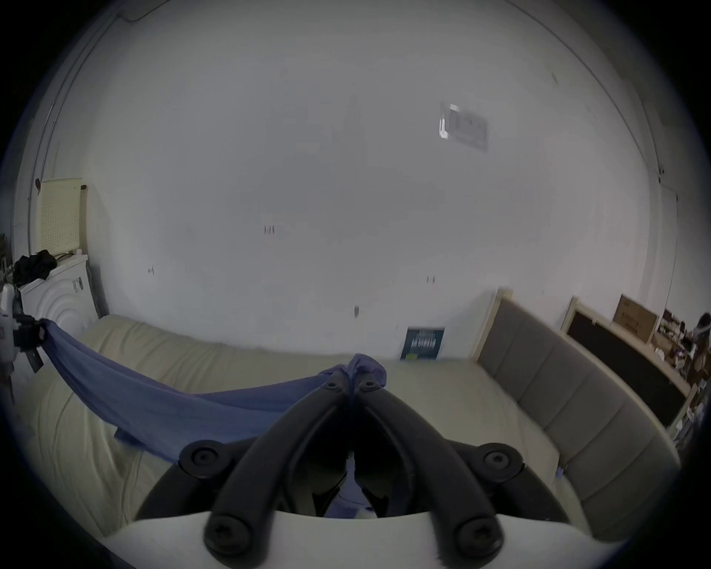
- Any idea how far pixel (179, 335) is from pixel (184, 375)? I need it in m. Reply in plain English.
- The distance of pixel (179, 335) from pixel (184, 375) is about 0.315 m.
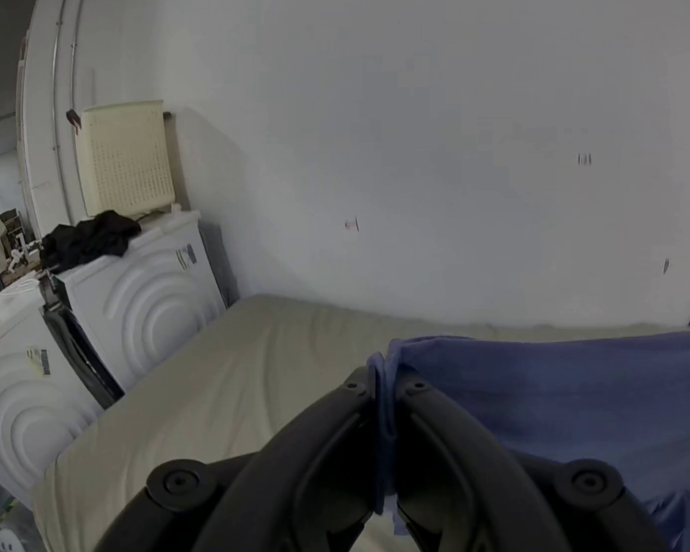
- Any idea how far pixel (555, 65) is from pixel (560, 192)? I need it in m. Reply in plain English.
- The distance of pixel (555, 65) from pixel (560, 192) is about 0.322 m.
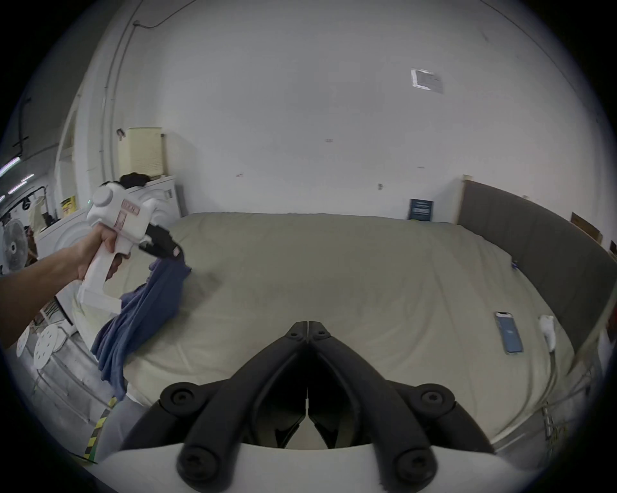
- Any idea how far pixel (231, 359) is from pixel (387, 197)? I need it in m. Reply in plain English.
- The distance of pixel (231, 359) from pixel (387, 197) is about 1.192 m.
